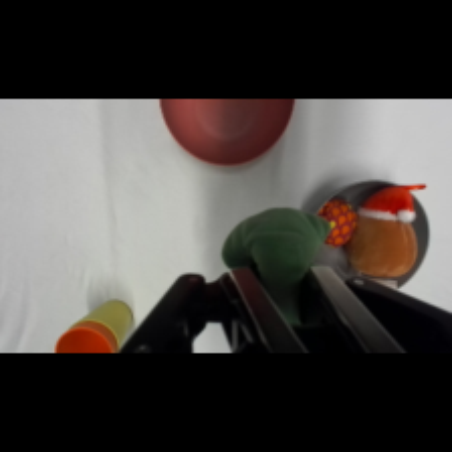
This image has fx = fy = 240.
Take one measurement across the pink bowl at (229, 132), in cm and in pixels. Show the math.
True span ≈ 15.0 cm
Edge pixels: (172, 132), (283, 132)
Span in pixels = 283 − 172 = 111 px
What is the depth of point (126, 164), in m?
0.383
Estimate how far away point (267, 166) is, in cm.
38.8
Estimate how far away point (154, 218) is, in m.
0.401
